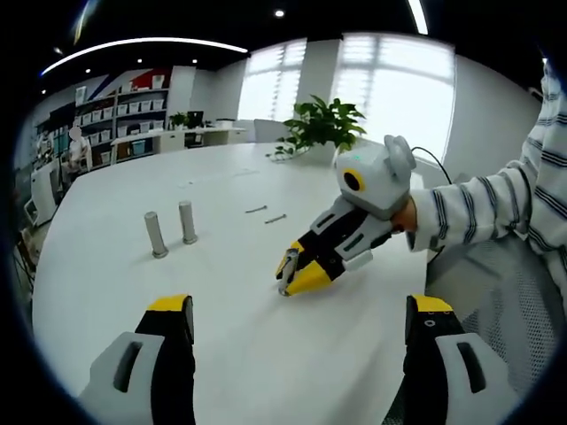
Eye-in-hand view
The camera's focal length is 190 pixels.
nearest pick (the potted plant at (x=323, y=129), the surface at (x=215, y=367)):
surface at (x=215, y=367)
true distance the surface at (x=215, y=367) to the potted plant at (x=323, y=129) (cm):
96
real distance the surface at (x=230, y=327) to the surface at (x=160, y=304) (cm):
10
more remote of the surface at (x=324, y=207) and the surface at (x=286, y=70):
surface at (x=286, y=70)
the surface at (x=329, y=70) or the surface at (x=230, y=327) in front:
surface at (x=230, y=327)
